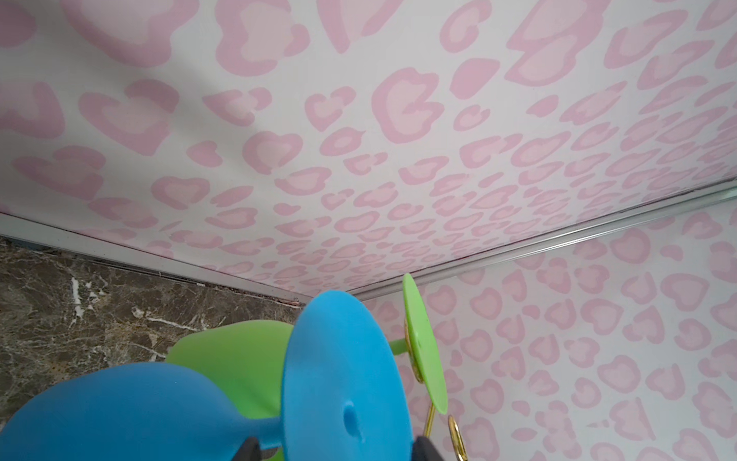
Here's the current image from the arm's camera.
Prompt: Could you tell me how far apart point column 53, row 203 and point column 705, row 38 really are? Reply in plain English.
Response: Taking depth into account, point column 53, row 203 and point column 705, row 38 are 65 centimetres apart.

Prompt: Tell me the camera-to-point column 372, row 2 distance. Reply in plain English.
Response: Point column 372, row 2 has a depth from the camera of 24 centimetres.

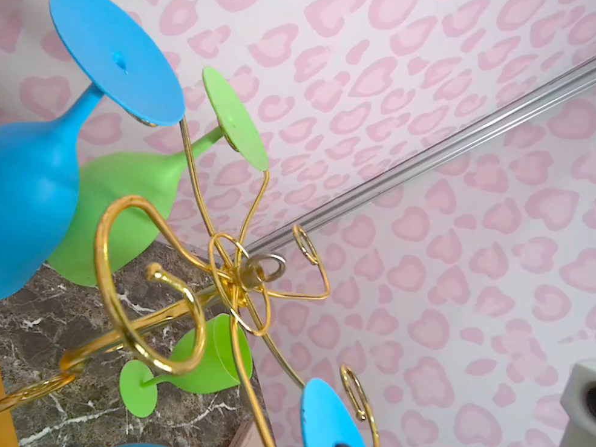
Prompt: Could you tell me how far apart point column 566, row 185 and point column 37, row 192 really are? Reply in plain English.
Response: Taking depth into account, point column 566, row 185 and point column 37, row 192 are 89 centimetres apart.

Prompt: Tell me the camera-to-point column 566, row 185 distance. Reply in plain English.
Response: Point column 566, row 185 has a depth from the camera of 85 centimetres.

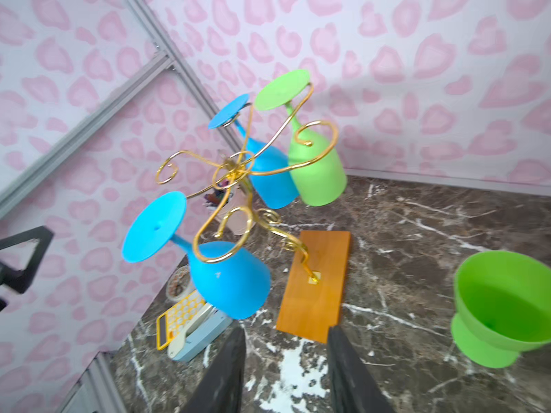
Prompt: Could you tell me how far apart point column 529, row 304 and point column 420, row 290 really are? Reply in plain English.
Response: Taking depth into account, point column 529, row 304 and point column 420, row 290 are 16 centimetres apart.

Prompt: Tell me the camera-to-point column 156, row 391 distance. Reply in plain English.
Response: Point column 156, row 391 has a depth from the camera of 53 centimetres.

